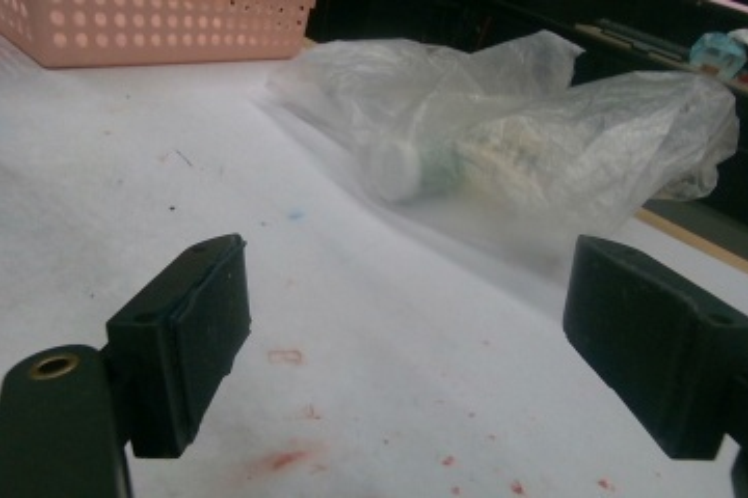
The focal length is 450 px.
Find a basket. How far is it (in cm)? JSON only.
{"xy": [73, 34], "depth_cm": 33.8}
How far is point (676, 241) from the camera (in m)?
0.386
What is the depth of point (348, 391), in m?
0.182
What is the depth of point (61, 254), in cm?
20.0
